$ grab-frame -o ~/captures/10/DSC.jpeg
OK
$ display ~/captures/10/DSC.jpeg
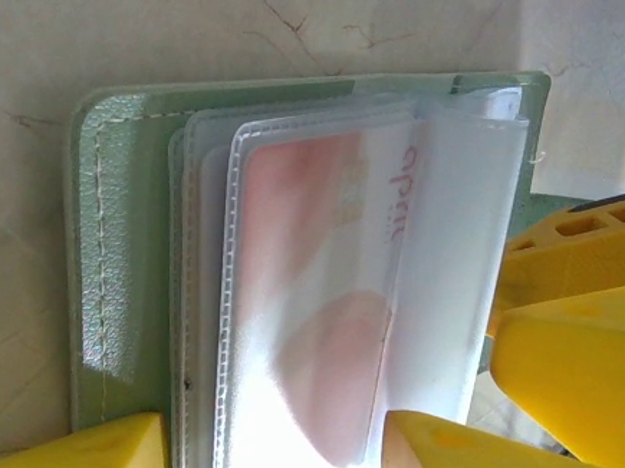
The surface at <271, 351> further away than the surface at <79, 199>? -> yes
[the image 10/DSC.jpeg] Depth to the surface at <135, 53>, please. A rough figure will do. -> 8 centimeters
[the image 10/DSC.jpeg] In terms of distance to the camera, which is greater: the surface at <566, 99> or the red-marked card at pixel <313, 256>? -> the surface at <566, 99>
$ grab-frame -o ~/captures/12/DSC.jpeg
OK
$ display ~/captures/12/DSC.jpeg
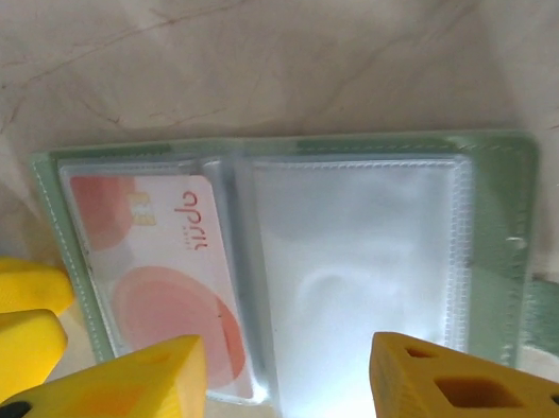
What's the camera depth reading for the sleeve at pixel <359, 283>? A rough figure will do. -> 12 centimeters
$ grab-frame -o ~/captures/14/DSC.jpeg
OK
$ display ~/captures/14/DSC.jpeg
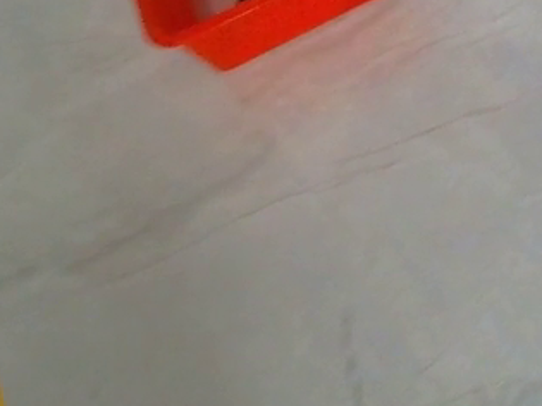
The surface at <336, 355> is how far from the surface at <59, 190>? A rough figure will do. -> 13 centimeters
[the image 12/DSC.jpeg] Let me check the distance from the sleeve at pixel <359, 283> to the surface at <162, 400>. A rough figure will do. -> 7 centimeters
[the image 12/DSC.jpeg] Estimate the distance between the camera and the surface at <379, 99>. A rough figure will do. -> 11 centimeters
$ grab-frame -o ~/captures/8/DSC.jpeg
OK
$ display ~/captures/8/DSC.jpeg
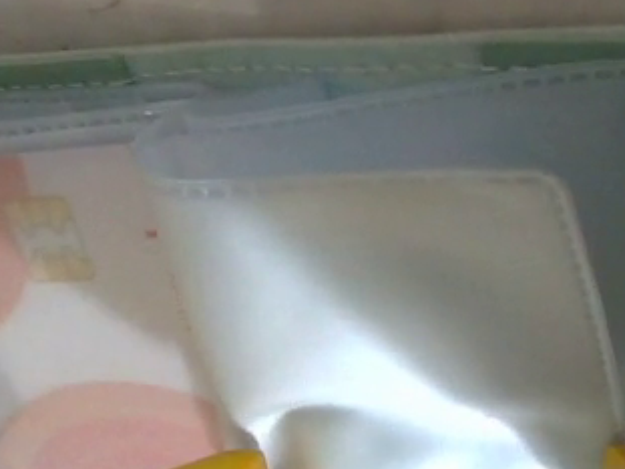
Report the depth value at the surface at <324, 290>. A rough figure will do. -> 8 centimeters
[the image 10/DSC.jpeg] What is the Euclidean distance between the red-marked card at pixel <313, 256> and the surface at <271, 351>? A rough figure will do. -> 2 centimeters
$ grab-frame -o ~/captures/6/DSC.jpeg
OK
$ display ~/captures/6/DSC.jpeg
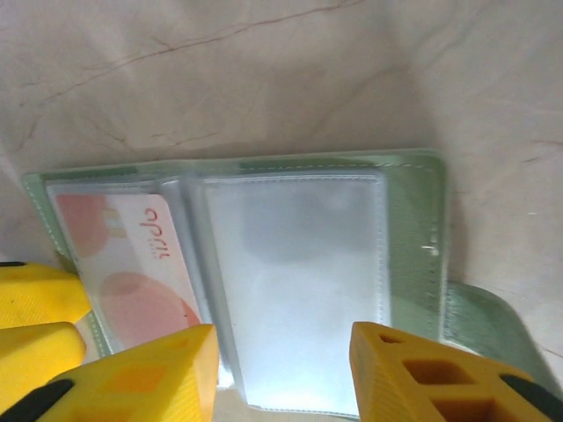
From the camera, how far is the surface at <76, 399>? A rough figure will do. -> 6 centimeters
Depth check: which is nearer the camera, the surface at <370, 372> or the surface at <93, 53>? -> the surface at <370, 372>
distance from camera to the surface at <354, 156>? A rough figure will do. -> 10 centimeters
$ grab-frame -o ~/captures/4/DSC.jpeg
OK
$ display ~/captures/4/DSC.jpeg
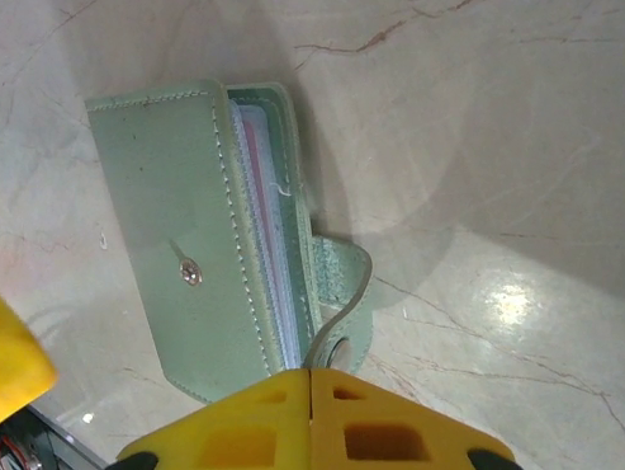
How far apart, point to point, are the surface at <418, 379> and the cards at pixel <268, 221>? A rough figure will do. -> 6 centimeters
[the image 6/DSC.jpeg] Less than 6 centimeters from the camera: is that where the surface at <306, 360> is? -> no
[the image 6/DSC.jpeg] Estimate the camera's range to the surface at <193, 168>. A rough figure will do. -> 12 centimeters
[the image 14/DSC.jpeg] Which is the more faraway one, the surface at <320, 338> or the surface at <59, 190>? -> the surface at <59, 190>
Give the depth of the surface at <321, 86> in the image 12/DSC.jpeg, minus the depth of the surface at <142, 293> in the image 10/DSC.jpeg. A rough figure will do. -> 3 centimeters
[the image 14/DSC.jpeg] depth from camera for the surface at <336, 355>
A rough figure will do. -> 21 centimeters
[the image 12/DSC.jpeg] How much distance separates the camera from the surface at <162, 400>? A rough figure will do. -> 7 centimeters
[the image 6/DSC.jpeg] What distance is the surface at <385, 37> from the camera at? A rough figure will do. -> 9 centimeters
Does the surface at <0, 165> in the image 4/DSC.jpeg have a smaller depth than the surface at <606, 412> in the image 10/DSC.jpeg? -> no
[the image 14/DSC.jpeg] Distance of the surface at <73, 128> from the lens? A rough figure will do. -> 28 centimeters
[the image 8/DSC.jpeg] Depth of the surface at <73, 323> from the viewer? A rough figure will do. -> 11 centimeters
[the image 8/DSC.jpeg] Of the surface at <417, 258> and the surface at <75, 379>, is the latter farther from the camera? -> yes
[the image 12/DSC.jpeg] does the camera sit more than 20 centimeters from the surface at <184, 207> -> no
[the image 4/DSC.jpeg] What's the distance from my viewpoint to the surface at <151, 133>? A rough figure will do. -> 14 centimeters
